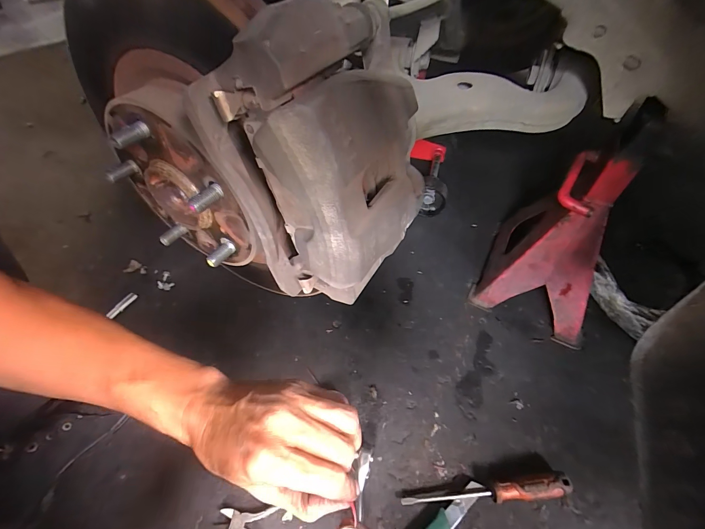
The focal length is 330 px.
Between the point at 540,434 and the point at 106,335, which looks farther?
the point at 540,434

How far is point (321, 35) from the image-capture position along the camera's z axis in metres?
0.18

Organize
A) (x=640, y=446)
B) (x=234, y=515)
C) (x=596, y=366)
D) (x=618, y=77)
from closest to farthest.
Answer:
(x=640, y=446), (x=618, y=77), (x=234, y=515), (x=596, y=366)

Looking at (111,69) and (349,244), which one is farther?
(111,69)

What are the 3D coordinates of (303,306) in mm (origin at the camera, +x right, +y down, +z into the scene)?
(-97, 84, 645)

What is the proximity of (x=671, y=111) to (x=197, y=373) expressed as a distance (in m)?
0.58

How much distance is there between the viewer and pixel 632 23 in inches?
13.51

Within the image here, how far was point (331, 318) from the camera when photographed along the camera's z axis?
0.63m

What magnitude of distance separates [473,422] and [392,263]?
32.5 centimetres

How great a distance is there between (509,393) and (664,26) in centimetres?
50.7

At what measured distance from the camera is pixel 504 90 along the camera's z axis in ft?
1.40

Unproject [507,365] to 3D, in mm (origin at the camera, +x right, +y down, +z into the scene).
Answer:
(273, 178, 573)

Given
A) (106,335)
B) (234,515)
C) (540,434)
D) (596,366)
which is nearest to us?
(106,335)

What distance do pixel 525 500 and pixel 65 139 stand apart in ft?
4.56

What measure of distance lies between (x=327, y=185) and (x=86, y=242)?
0.81 metres

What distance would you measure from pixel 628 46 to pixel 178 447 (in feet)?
2.58

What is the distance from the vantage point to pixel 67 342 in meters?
0.27

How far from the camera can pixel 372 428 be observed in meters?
0.51

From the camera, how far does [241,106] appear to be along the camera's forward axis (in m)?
0.18

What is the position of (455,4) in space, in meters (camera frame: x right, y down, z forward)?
(0.142, -0.358, 0.449)

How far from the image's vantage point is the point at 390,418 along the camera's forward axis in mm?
518

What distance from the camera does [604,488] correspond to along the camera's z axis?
1.521ft

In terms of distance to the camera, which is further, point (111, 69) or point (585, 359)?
point (585, 359)
